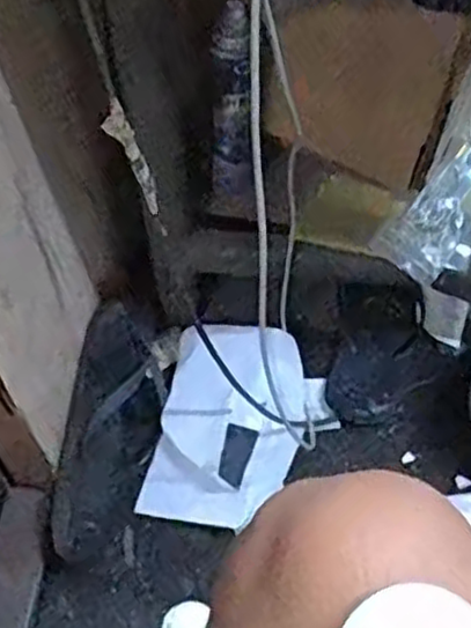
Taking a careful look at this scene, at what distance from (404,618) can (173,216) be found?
1.737ft

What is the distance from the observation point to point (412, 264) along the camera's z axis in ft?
2.354

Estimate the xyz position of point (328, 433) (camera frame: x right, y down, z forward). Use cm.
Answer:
(9.1, 11.7, 78.5)

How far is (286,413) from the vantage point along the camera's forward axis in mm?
787

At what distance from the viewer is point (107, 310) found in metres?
0.778

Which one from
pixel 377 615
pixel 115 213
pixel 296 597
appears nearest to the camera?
pixel 377 615

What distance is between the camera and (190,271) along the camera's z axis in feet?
2.525

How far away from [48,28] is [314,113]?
240 mm

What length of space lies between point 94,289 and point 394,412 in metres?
0.318

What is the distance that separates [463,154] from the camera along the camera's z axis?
30.50 inches

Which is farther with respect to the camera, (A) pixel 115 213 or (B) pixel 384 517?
(A) pixel 115 213

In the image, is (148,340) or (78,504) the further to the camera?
(148,340)

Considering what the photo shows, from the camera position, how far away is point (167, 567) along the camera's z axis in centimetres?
73.5

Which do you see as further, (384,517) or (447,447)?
(447,447)

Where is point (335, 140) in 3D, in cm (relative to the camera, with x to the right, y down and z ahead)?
(9.2, -16.0, 71.7)

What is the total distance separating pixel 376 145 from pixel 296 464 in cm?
31.3

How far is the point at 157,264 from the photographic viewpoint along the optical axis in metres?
0.770

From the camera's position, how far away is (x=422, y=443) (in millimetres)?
785

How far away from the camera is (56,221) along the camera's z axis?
0.658 meters

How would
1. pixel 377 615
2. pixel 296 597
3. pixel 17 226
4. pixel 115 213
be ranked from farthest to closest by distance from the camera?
pixel 115 213
pixel 17 226
pixel 296 597
pixel 377 615

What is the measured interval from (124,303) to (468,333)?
363mm

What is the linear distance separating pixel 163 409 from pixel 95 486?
105 mm

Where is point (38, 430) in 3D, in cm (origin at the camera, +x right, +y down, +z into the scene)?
(-15.7, 9.3, 65.5)
